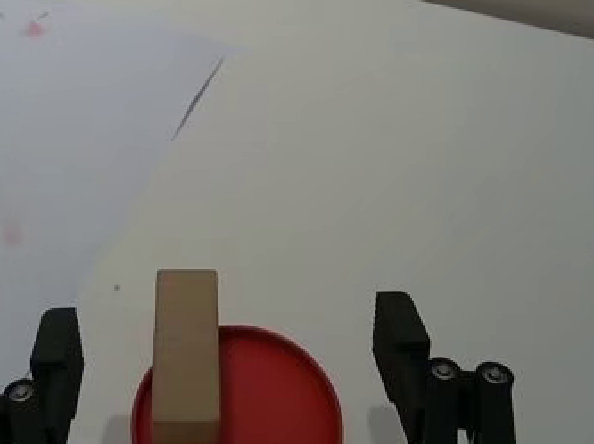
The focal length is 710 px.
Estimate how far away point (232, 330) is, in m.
0.227
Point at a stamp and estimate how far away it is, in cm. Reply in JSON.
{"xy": [188, 364], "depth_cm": 20.0}
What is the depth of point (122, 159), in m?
0.299
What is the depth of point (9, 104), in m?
0.318
